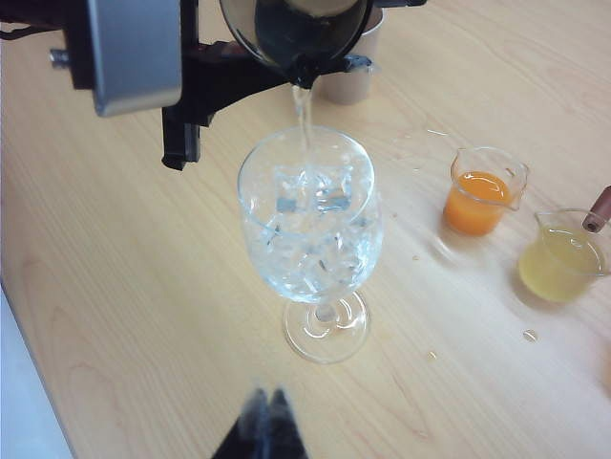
distance camera to the goblet @ (311, 220) = 22.5 centimetres.
distance camera to point (123, 244) = 42.7 centimetres.
distance camera to point (554, 192) = 42.0 centimetres.
distance camera to point (199, 85) = 18.6 centimetres.
